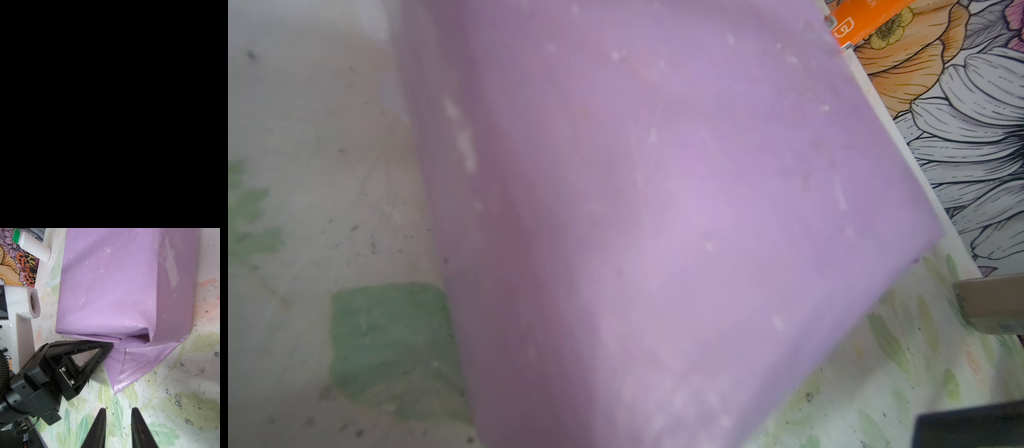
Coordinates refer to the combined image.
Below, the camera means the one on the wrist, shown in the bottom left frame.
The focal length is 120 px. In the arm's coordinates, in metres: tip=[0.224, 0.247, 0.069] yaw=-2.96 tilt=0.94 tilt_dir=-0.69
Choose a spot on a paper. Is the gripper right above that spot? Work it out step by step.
Paper: at (109, 290)
Where the gripper would land: (152, 400)
Offset right in the image ≈ 0.009 m, ignoring height (the point only appears left of the landing spot because of the viewpoint)
Offset up in the image ≈ 0.086 m
Image right, in the arm's axes = (cos(yaw), sin(yaw)) = (cos(-2.96), sin(-2.96)) = (-0.984, -0.181)
Image up, in the arm's axes = (-sin(yaw), cos(yaw)) = (0.181, -0.984)
Move = offset right × image right + offset up × image up = 0.009 × (-0.984, -0.181) + 0.086 × (0.181, -0.984) = (0.007, -0.086) m
Target = tip + move = (0.224, 0.247) + (0.007, -0.086) = (0.231, 0.161) m
Length of the move = √(0.007² + (-0.086)²) = 0.086 m
Lined up (within 0.02 m)? 0.086 ≥ 0.02, so no
